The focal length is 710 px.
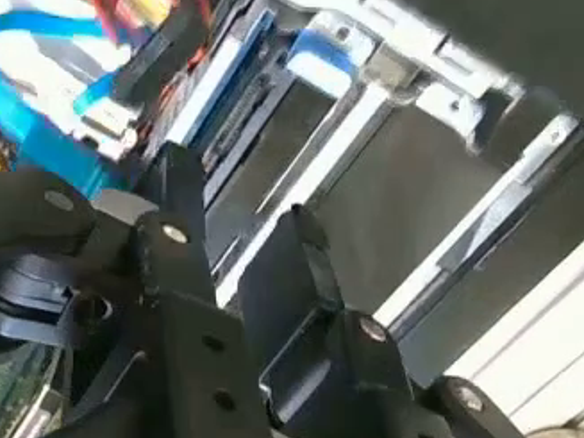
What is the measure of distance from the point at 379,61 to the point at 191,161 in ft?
0.209

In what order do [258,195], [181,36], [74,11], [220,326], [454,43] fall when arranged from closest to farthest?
[220,326] → [181,36] → [454,43] → [258,195] → [74,11]

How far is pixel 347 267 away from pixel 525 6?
0.526 feet

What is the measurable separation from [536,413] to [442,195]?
11.16 inches

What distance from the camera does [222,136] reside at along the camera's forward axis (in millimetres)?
203

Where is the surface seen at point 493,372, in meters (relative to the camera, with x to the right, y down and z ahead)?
(0.122, 0.094, 0.450)

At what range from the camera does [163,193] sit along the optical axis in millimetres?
144

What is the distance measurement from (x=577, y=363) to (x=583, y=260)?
2.94 inches

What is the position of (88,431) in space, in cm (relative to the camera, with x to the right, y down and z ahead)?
(-2.3, 2.4, 7.7)

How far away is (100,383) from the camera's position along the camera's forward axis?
104 mm

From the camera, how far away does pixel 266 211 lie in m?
0.213

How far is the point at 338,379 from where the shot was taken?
0.385ft

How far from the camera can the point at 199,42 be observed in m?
0.158

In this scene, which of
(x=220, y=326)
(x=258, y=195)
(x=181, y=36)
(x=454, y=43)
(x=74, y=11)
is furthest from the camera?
(x=74, y=11)

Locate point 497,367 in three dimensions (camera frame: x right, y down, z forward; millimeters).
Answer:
(123, 90, 448)

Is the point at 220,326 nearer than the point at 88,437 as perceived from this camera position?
No

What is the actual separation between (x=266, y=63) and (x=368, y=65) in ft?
0.088

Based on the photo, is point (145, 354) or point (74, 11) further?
point (74, 11)

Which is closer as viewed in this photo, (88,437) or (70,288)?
(88,437)

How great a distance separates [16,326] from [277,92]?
113 mm

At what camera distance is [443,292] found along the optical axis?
206mm

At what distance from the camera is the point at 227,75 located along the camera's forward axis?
0.655 feet

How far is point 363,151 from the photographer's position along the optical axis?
1.175 feet
